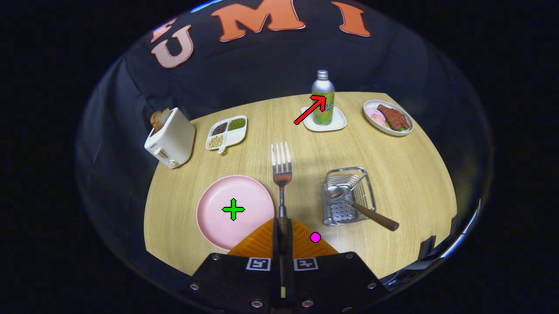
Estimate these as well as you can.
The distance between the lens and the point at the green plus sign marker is 31.1 cm.
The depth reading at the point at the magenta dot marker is 9.9 cm.
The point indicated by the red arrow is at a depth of 31.7 cm.
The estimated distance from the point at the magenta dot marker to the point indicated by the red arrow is 34.5 cm.
